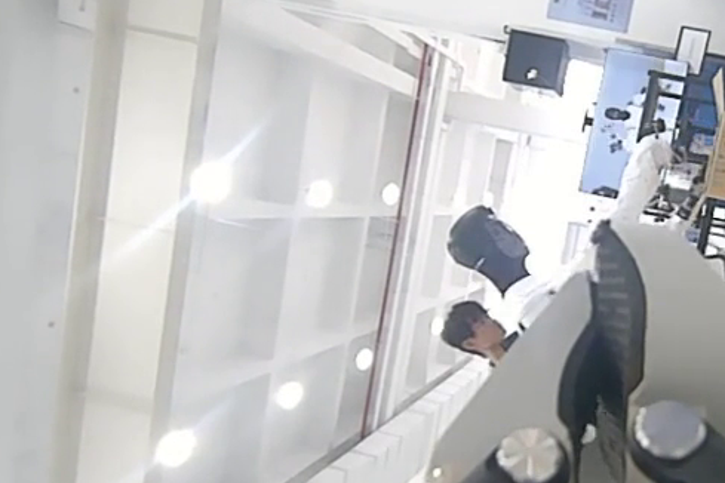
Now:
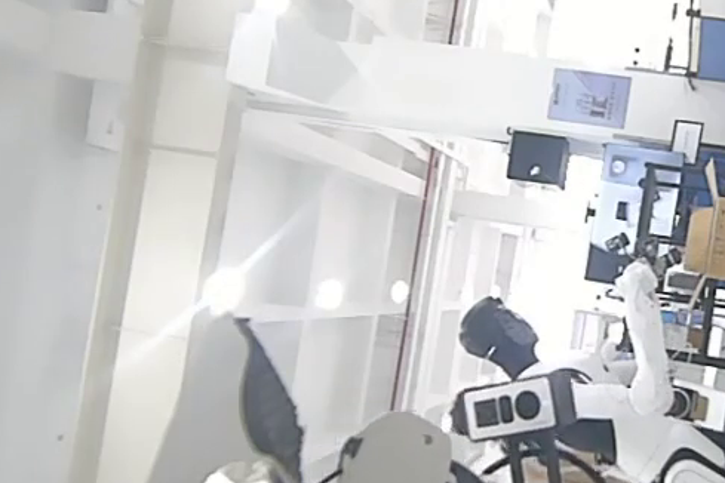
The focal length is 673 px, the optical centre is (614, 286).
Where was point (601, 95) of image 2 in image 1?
out of view
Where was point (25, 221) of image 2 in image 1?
out of view
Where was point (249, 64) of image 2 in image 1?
out of view
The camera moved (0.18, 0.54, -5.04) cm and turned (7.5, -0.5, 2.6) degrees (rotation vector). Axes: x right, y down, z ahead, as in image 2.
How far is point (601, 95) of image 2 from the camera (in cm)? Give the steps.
Same point in image 1: out of view, so can't triangulate
Estimated depth: about 442.5 cm
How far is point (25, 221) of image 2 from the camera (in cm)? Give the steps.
Same point in image 1: out of view, so can't triangulate
Estimated depth: about 310.6 cm
